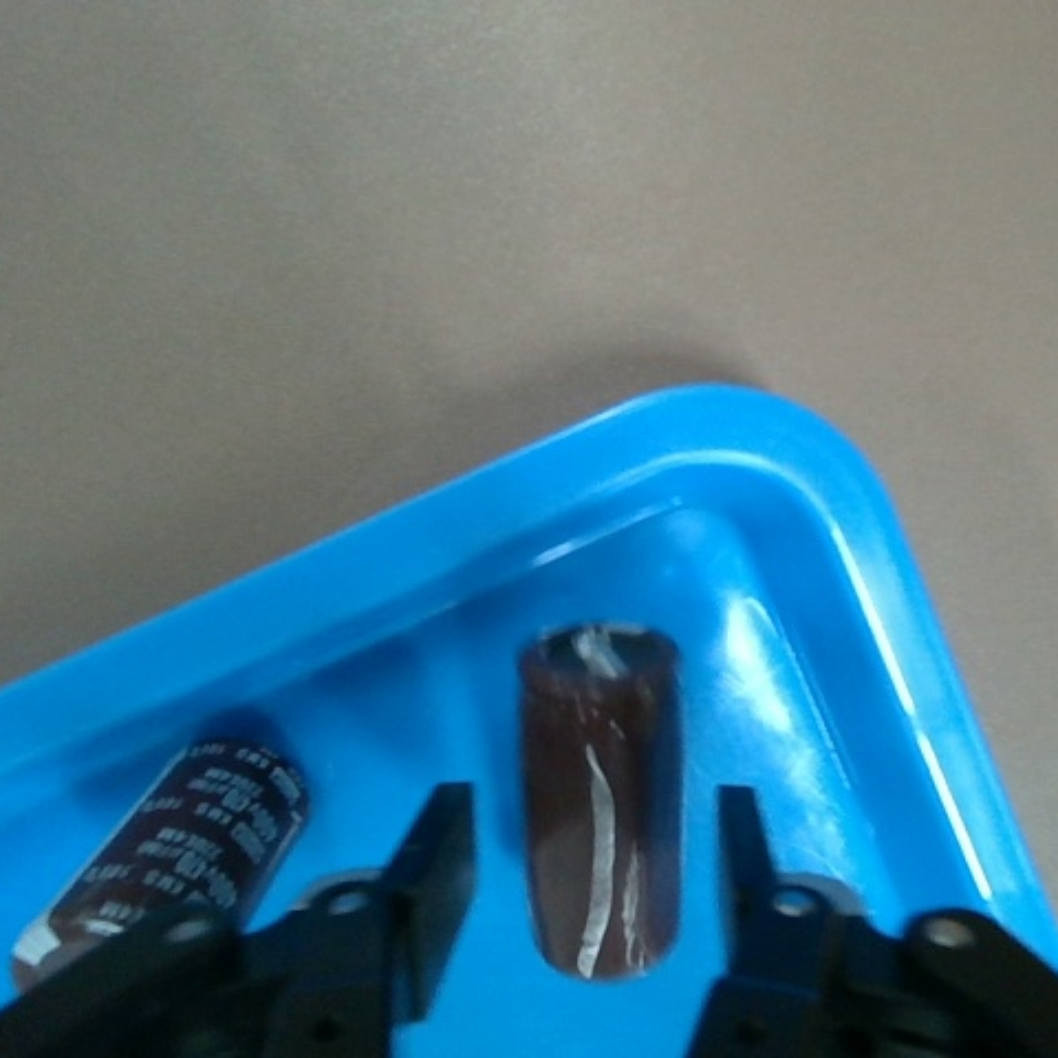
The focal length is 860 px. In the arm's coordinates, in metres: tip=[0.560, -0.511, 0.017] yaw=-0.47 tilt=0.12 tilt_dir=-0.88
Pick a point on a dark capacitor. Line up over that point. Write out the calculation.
Dark capacitor: at (596, 799)
Going straight down, the gripper lands at: (592, 861)
Error right in the image ≈ 0.000 m
Error up in the image ≈ 0.025 m
Image right, in the arm's axes = (cos(yaw), sin(yaw)) = (cos(-0.47), sin(-0.47)) = (0.892, -0.453)
Image up, in the arm's axes = (-sin(yaw), cos(yaw)) = (0.453, 0.892)
Move = error right × image right + error up × image up = 0.000 × (0.892, -0.453) + 0.025 × (0.453, 0.892) = (0.011, 0.022) m
Target = tip + move = (0.560, -0.511) + (0.011, 0.022) = (0.571, -0.489) m
Length of the move = √(0.011² + 0.022²) = 0.025 m
Lined up before the move (within 0.02 m)? 0.025 ≥ 0.02, so no
